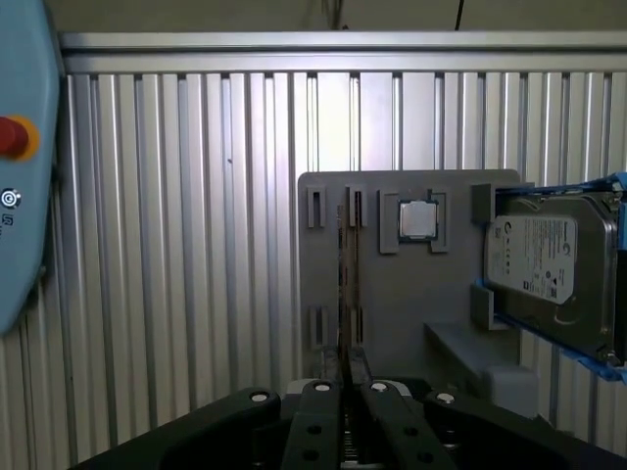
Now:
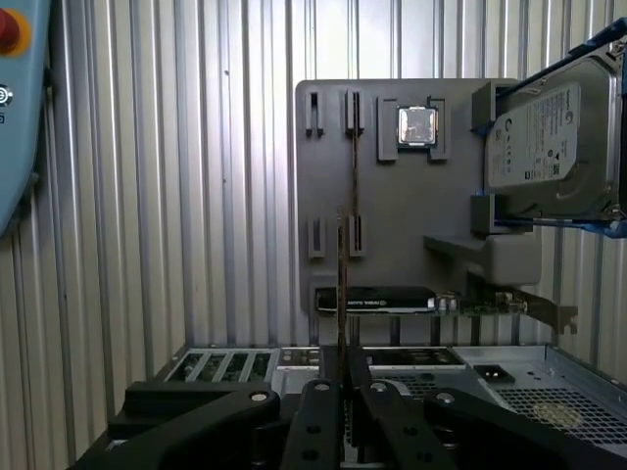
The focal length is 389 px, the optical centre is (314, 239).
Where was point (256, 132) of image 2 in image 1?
[259, 221]
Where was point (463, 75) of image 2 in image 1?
[464, 165]
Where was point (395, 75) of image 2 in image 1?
[396, 166]
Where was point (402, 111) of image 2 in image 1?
[403, 205]
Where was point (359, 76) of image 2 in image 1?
[360, 167]
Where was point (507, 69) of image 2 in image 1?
[507, 158]
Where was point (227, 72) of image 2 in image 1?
[230, 161]
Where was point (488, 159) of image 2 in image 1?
[488, 252]
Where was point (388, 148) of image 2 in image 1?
[389, 241]
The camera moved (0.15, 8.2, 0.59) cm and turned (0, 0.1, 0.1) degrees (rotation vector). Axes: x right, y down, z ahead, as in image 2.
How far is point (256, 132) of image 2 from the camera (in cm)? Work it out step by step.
In image 1: (259, 221)
Lens distortion: small
Without the rotation = (259, 221) rotated by (0, -0.1, -0.1) degrees = (258, 221)
Shift in y = 221 - 132 = 89 px
Pixels from centre = 221 - 239 = -18 px
Depth = (focal length * move down - pixels from centre * move ahead) / shift = (389 * 8.2 - (-18) * 0.59) / 89 = (3189.8 - (-10.62)) / 89 = 3200.42 / 89 = 36.0 cm
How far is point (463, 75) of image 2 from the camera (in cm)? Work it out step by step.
In image 1: (464, 165)
Lens distortion: small
Without the rotation = (464, 165) rotated by (0, -0.1, -0.1) degrees = (463, 165)
Shift in y = 165 - 75 = 90 px
Pixels from centre = 165 - 239 = -74 px
Depth = (focal length * move down - pixels from centre * move ahead) / shift = (389 * 8.2 - (-74) * 0.59) / 90 = (3189.8 - (-43.66)) / 90 = 3233.46 / 90 = 35.9 cm
